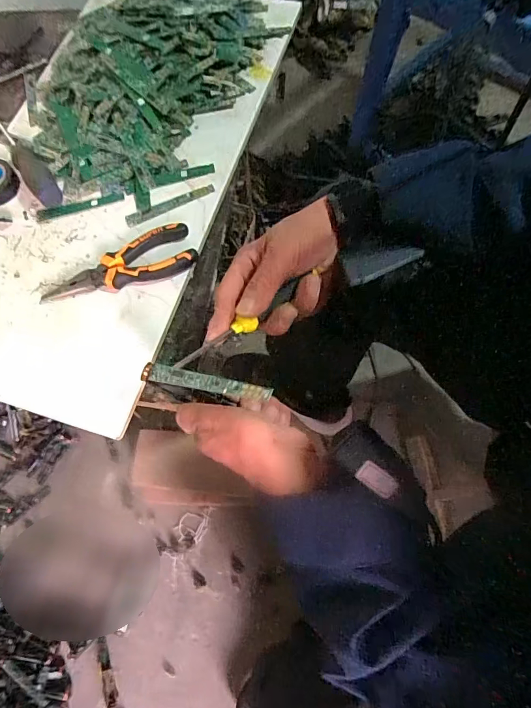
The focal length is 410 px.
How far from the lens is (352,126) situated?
89.9cm

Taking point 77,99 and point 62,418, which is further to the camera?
point 77,99

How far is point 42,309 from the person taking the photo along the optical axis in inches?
16.06

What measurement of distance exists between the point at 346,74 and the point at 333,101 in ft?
0.197

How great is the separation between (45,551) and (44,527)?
43 millimetres

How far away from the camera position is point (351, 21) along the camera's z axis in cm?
104.7

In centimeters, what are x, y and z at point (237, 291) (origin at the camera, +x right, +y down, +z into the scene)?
(-2.6, -4.7, 34.7)

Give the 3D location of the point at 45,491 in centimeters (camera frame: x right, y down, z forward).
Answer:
(-42.8, 27.2, 73.8)

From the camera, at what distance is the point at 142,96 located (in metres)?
0.471

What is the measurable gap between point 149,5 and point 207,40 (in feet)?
0.287

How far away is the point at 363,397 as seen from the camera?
0.826 metres

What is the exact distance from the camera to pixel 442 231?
38.3 cm

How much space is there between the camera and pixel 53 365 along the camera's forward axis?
0.385 meters

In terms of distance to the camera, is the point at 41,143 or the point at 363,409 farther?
the point at 363,409

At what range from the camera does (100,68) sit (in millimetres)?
476

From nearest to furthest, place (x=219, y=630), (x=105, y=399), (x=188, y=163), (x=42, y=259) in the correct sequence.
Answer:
1. (x=105, y=399)
2. (x=42, y=259)
3. (x=188, y=163)
4. (x=219, y=630)

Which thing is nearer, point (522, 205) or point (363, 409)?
point (522, 205)

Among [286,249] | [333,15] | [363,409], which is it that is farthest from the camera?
[333,15]

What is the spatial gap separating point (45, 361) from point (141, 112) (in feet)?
0.957

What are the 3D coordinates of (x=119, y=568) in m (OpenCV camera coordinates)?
(-0.265, 0.390, 0.683)

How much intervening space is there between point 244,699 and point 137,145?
0.775 m

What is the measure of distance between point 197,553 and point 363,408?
1.362 ft

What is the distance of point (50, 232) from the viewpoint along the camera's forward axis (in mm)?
443
